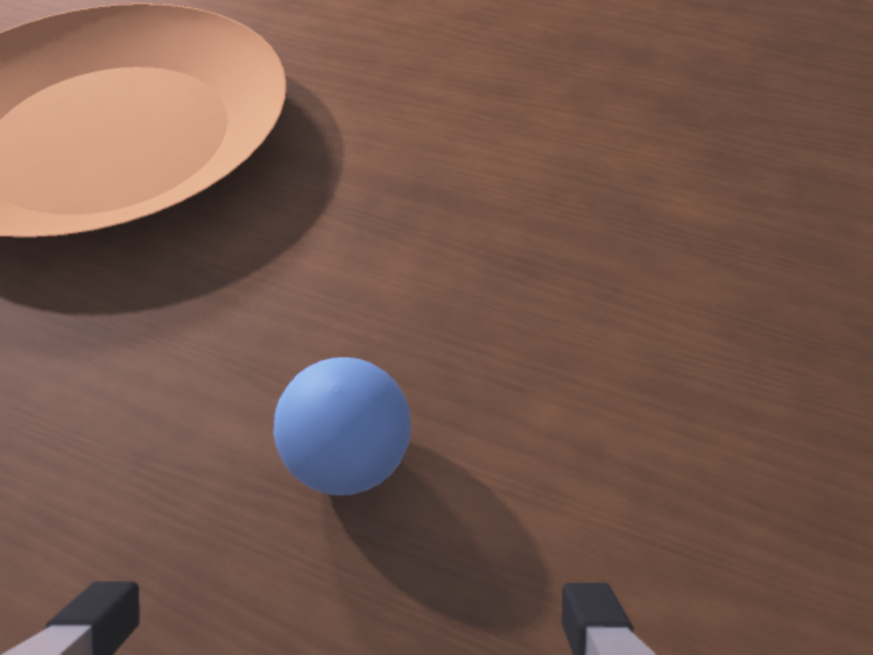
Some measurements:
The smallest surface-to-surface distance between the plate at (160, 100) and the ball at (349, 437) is 17 centimetres.
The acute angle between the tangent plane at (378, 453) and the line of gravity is 24°.
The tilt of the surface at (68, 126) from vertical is 90°.
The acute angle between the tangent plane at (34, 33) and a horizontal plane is 37°.
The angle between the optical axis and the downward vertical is 38°.
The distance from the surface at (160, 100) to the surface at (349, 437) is 38 centimetres.
